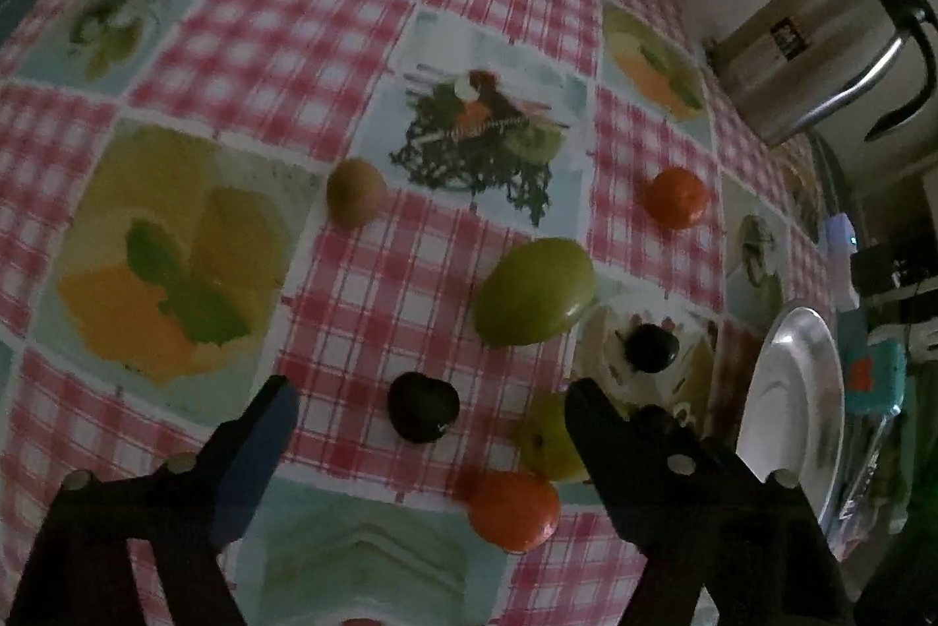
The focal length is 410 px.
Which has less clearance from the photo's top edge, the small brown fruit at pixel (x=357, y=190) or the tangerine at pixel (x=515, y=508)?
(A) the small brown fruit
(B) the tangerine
A
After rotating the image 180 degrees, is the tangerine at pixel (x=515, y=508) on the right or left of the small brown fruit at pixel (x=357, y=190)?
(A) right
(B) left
B
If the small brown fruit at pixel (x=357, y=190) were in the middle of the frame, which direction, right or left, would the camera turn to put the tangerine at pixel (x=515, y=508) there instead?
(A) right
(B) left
A
